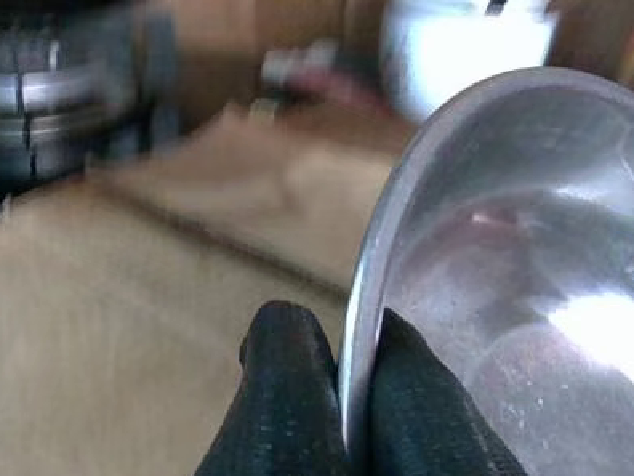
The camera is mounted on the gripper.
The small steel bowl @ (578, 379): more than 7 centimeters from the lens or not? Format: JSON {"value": true}
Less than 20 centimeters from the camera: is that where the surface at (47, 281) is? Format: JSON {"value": false}
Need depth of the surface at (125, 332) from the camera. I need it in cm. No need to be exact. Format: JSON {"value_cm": 25}
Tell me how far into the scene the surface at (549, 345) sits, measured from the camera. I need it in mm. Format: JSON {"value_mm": 156}
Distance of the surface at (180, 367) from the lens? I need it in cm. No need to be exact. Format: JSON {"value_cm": 23}
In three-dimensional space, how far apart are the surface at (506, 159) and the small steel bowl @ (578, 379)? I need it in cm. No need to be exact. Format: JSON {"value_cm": 6}
